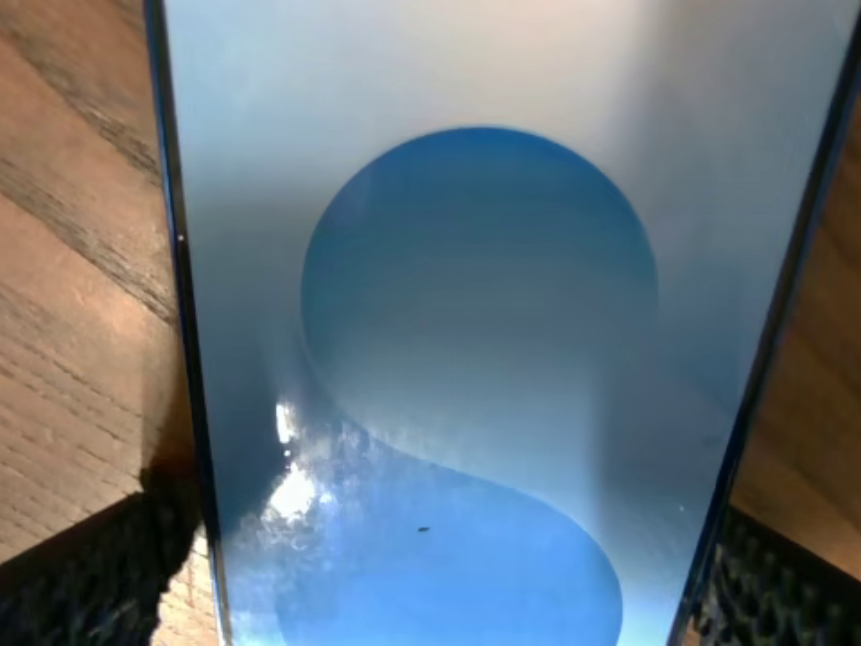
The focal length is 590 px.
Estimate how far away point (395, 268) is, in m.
0.072
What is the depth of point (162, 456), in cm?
9.3
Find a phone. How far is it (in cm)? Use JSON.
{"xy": [494, 185], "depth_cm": 6.8}
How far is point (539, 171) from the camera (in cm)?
6.8
